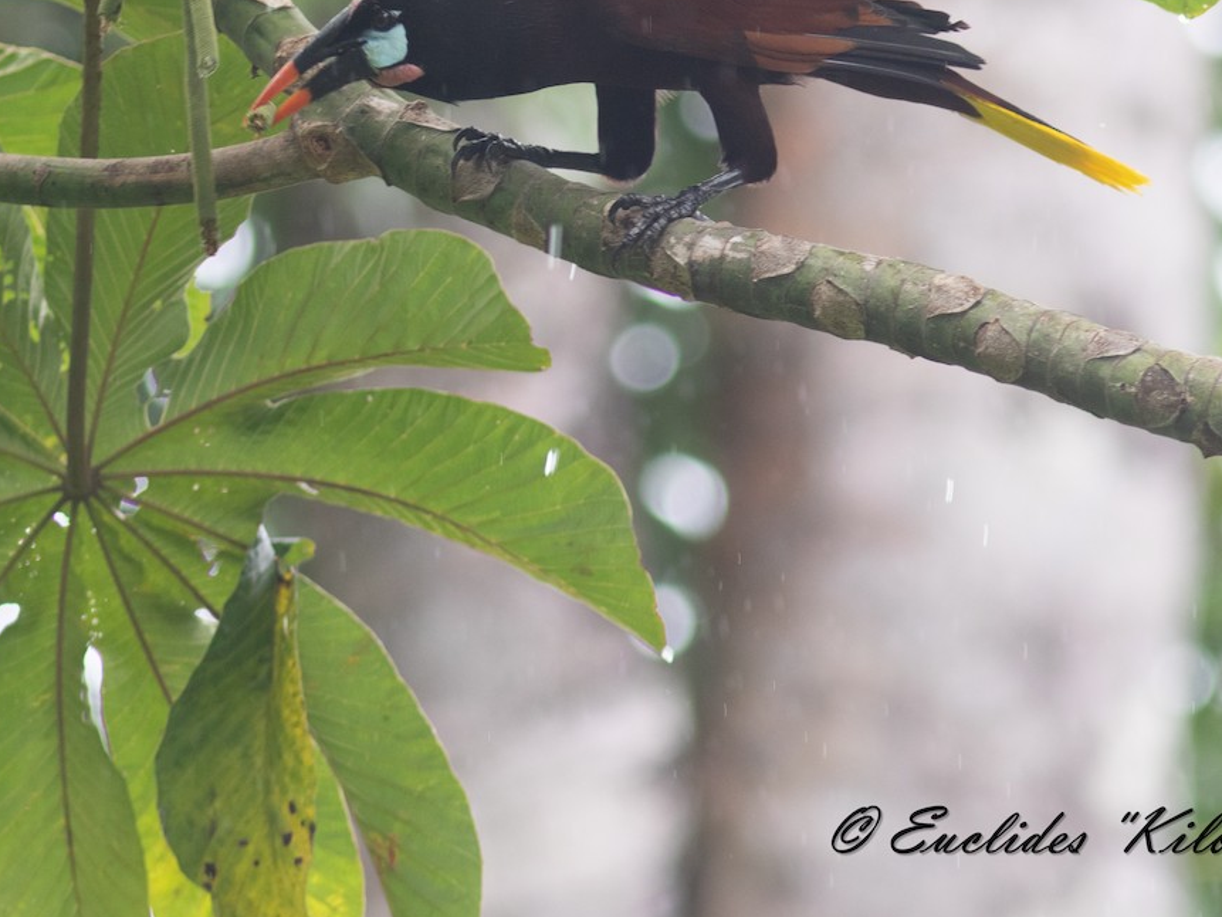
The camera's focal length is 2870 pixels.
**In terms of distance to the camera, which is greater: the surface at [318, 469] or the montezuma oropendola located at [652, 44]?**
montezuma oropendola located at [652, 44]

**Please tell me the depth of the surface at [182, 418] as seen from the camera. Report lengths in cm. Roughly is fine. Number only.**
127

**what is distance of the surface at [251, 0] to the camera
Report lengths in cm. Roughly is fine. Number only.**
121

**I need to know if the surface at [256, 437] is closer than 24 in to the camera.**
no

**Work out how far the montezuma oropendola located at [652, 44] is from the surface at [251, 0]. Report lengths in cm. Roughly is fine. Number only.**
32

